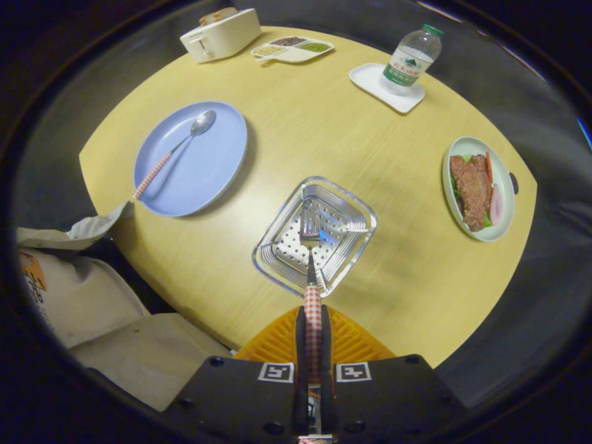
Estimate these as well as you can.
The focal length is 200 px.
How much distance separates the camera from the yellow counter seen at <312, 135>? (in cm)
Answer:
27.5 centimeters
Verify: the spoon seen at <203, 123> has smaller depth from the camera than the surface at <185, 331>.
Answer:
no
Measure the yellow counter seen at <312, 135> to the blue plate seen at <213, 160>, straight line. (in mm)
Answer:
153 millimeters
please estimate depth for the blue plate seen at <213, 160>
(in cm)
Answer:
27.5 centimeters
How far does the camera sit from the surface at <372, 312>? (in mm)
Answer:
256 millimeters
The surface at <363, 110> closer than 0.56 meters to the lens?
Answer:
yes
